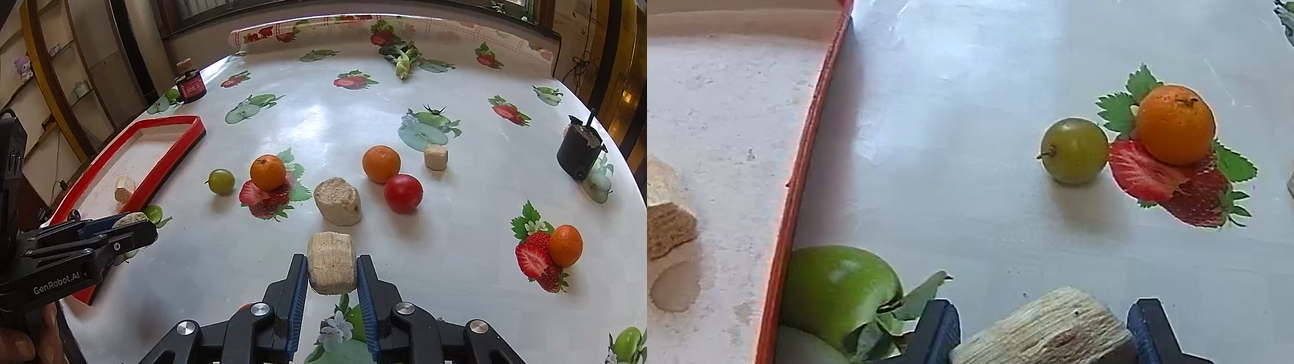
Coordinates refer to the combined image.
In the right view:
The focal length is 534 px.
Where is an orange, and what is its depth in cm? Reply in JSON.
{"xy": [1174, 124], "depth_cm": 21.8}
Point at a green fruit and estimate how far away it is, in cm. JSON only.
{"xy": [1074, 150], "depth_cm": 20.6}
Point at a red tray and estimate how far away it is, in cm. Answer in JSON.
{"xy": [737, 131], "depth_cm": 20.0}
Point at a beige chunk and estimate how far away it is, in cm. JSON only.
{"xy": [651, 207], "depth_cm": 14.3}
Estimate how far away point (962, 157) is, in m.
0.217
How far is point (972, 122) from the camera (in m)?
0.230
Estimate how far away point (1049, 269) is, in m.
0.192
